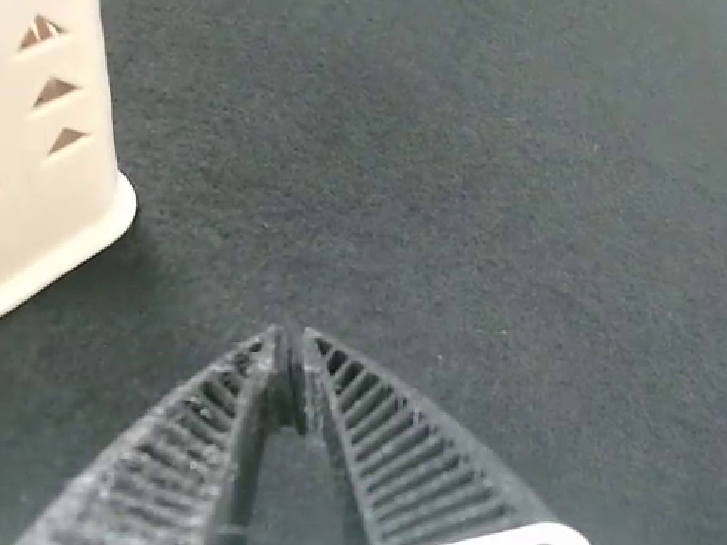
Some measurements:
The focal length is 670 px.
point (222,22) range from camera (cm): 27.7
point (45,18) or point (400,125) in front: point (45,18)
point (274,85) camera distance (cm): 26.3
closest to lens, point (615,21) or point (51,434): point (51,434)
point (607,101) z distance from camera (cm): 29.8
